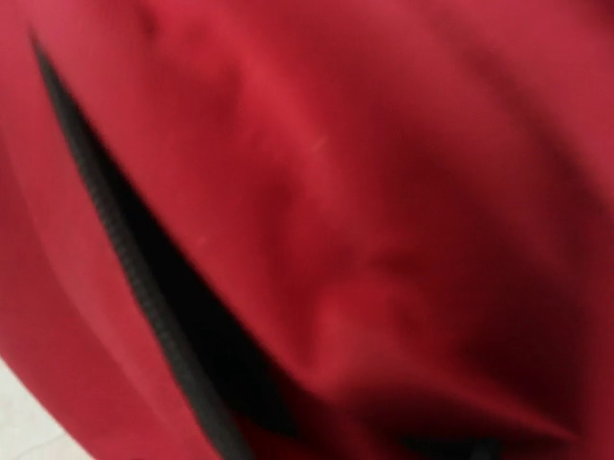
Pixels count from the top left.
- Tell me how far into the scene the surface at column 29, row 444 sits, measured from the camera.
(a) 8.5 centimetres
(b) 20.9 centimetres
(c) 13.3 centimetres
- (b) 20.9 centimetres
